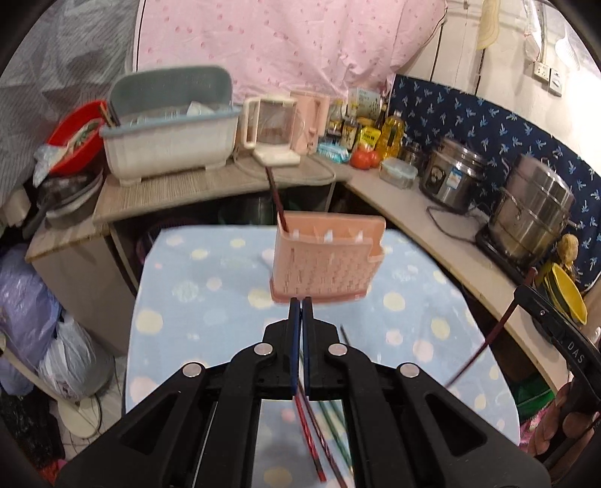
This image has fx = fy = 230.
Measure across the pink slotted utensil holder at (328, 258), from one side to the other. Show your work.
True span ≈ 15.6 cm
Edge pixels: (325, 302), (329, 213)
Apparent span = √((329 − 325)² + (302 − 213)²) = 89 px
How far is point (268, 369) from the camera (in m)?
0.07
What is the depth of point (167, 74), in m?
0.45
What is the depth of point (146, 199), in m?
0.47
